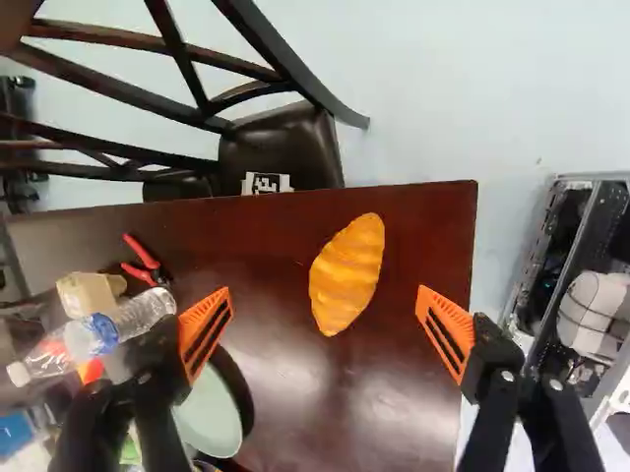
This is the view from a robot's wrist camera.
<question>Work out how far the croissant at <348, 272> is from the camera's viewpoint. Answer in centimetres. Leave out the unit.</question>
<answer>21.3</answer>
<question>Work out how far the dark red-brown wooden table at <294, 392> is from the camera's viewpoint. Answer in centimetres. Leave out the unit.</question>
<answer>33.7</answer>
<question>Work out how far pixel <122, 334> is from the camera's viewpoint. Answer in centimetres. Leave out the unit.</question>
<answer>32.8</answer>
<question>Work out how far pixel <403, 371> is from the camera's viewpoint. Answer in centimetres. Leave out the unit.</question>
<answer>25.9</answer>
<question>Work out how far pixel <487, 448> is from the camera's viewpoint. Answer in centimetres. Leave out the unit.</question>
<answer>7.9</answer>
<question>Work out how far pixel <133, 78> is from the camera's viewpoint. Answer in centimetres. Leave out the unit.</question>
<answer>130.2</answer>
